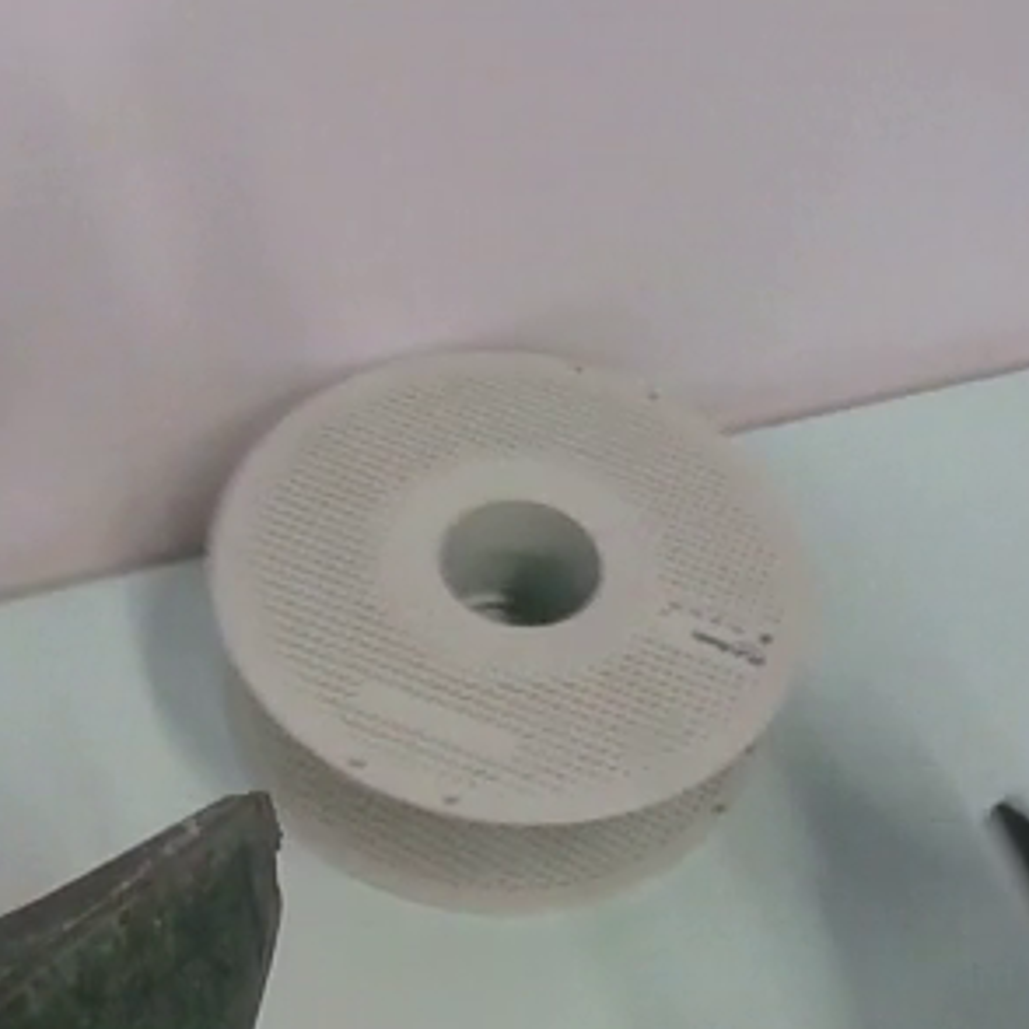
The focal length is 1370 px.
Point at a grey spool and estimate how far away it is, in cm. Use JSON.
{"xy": [509, 582], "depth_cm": 50.0}
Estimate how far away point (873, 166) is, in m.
0.53
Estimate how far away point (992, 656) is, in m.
0.57
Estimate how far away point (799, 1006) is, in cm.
46.3
